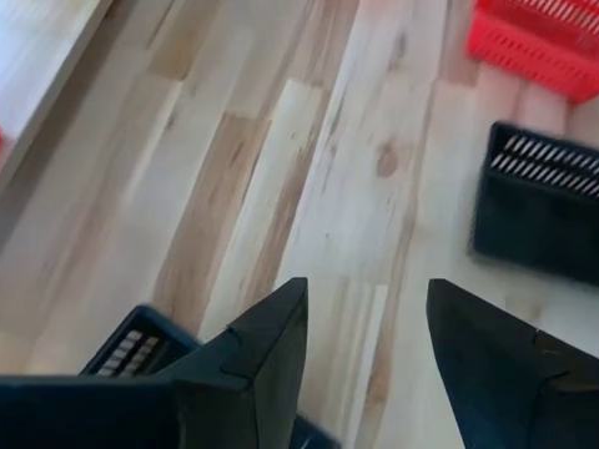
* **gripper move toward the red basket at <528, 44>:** Right: 16cm, up: 9cm, forward: 29cm
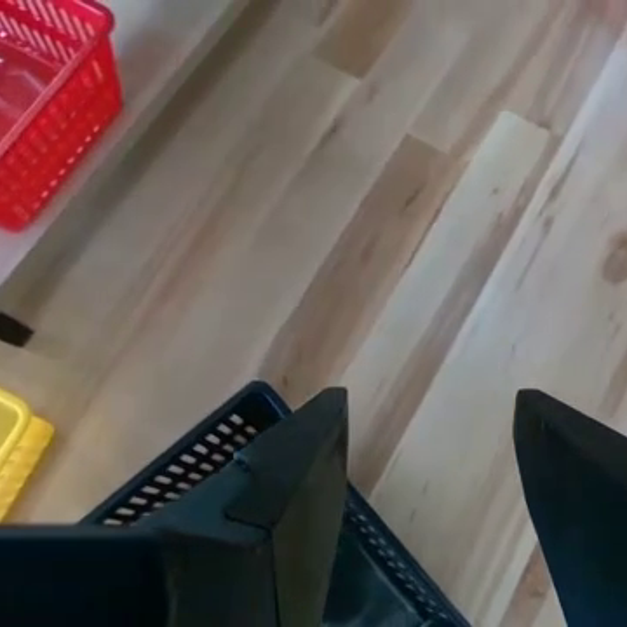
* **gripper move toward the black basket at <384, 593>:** Left: 1cm, down: 17cm, forward: 12cm
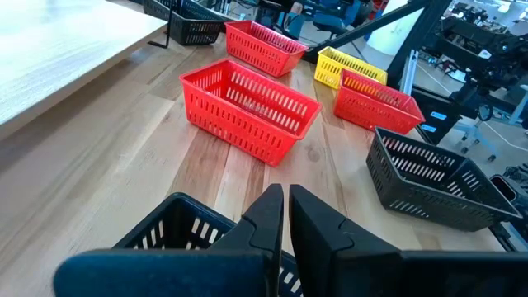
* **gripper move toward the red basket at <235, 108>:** Left: 4cm, up: 0cm, forward: 19cm
